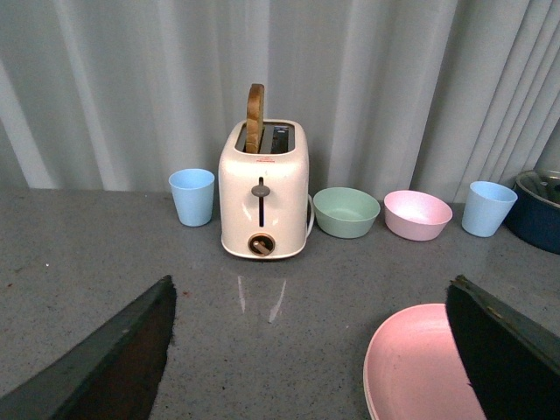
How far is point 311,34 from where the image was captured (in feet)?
1.957

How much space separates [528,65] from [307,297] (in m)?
0.532

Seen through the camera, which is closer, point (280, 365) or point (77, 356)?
point (77, 356)

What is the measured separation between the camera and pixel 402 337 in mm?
411

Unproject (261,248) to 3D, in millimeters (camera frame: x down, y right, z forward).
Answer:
(47, -27, 505)

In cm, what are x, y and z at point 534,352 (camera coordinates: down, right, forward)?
(2.8, 5.1, 7.0)

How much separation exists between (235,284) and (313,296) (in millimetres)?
112

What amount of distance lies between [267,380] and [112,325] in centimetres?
33.7

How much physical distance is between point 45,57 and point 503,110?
2.682 feet

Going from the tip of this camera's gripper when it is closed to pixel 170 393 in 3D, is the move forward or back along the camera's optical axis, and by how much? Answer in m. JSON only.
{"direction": "forward", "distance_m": 0.257}

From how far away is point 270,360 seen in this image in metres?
0.397

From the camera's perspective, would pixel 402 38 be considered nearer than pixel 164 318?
No

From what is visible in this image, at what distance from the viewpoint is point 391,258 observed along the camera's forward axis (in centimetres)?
56.8

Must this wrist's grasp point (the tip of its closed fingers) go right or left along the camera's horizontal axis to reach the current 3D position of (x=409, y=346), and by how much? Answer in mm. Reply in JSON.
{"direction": "right", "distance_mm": 144}

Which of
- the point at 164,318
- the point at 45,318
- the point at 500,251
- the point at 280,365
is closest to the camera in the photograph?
the point at 164,318

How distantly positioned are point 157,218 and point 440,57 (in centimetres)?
56.5

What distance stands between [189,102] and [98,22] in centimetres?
18.6

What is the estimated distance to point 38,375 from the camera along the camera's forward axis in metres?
0.062

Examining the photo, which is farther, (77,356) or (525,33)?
(525,33)

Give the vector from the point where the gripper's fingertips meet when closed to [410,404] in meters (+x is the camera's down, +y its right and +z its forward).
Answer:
(0.171, 0.124, 0.250)

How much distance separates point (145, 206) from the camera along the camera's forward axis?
0.685 metres

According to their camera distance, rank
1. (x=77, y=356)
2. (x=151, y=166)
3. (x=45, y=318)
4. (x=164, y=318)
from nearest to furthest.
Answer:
(x=77, y=356) → (x=164, y=318) → (x=45, y=318) → (x=151, y=166)

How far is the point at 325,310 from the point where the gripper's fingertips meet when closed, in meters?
0.382

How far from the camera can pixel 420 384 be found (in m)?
0.371

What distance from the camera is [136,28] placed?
0.576 metres

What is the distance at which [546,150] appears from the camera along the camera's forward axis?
2.227 feet

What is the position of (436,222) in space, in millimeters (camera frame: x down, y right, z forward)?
(13, 283, 631)
